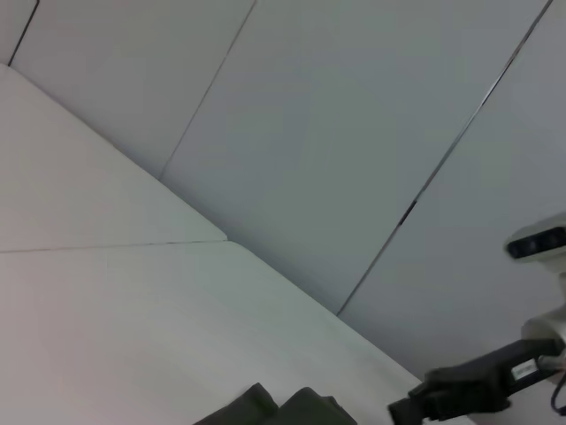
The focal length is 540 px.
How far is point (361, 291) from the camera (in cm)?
83.6
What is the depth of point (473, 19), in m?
0.773
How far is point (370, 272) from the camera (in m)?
0.831
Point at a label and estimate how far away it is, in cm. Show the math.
Pixel: (527, 367)
Opposite edges: (512, 375), (535, 364)
Span in the image = sqrt((535 - 512)^2 + (375 - 364)^2) = 25 px
Actual span: about 2.1 cm
Depth = focal length * actual span / span in the image = 540 * 2.1 / 25 = 45.4 cm
